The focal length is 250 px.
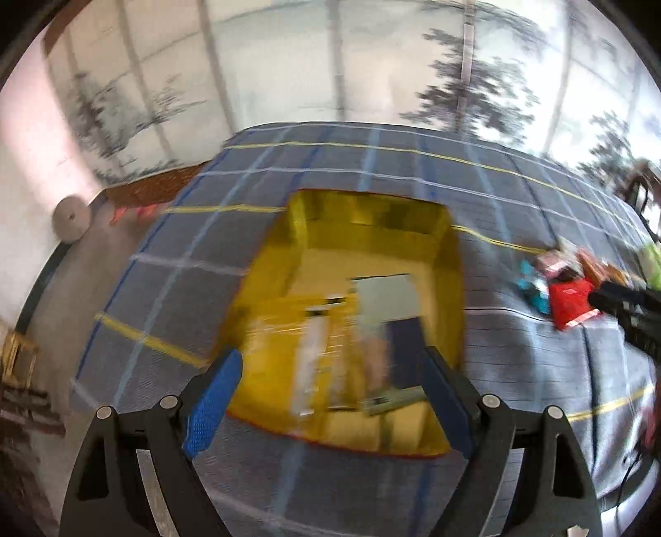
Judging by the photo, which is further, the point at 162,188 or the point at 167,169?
the point at 162,188

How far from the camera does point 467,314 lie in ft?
0.723

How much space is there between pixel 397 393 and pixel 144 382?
247 millimetres

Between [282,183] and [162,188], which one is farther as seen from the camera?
[162,188]

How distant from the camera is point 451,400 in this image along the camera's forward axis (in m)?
0.073

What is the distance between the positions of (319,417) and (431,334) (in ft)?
0.398

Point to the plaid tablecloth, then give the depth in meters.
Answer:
[364, 174], 0.373 meters

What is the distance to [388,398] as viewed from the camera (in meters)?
0.172

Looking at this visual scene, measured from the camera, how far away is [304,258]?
0.278 meters

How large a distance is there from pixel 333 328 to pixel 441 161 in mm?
383

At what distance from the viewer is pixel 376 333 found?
0.200m

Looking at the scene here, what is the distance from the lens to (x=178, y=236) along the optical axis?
32.8cm

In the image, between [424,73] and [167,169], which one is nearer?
[424,73]

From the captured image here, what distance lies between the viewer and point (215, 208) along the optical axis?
1.168 feet

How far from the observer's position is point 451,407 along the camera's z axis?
0.073 metres

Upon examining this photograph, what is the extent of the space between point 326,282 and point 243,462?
0.613 ft

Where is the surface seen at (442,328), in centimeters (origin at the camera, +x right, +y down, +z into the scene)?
(10.3, 4.3, 21.3)

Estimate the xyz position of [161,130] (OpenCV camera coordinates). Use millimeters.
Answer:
(-908, -815, 976)
